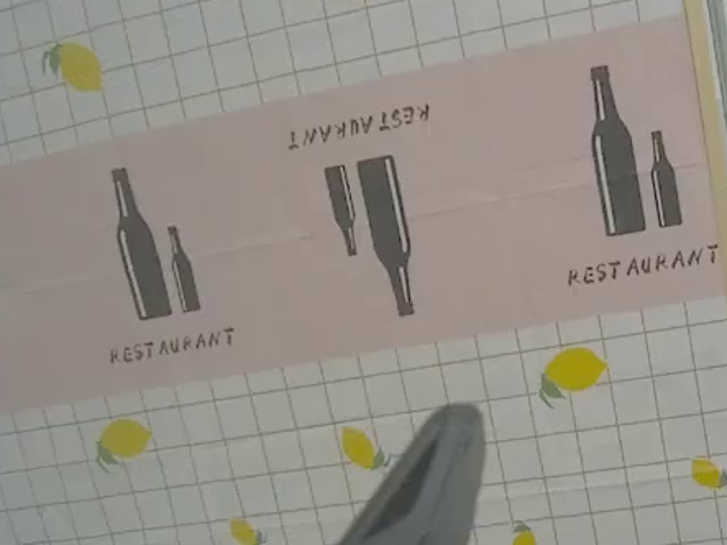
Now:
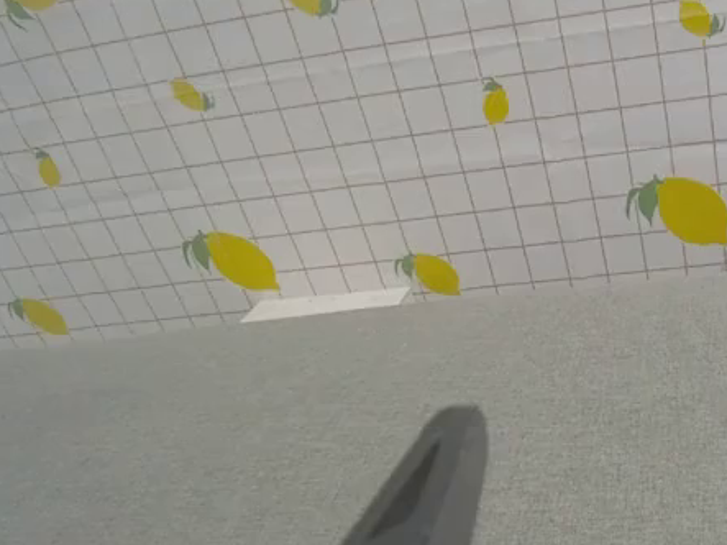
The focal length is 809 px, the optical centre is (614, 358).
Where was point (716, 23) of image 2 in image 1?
[725, 477]
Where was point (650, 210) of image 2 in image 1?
out of view
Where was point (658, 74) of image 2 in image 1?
[675, 522]
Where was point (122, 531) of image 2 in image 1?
out of view
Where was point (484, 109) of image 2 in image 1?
out of view
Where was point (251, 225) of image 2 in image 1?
out of view
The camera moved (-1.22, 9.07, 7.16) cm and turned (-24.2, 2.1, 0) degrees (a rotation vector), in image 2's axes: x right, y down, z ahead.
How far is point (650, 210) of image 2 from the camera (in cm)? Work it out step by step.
In image 1: out of view, so can't triangulate
Estimated depth ~ 94.3 cm
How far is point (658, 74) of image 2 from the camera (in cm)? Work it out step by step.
In image 1: (675, 522)
Lens distortion: small
Corrected for the turn = (675, 522) rotated by (24.2, -2.1, 0) degrees = (645, 175)
Parallax in y = 175 - 74 = 101 px
Pixels from centre = 175 - 358 = -183 px
Depth = (focal length * move down - pixels from centre * move ahead) / parallax = (809 * 9.07 - (-183) * 7.16) / 101 = (7337.63 - (-1310.28)) / 101 = 8647.91 / 101 = 85.6 cm
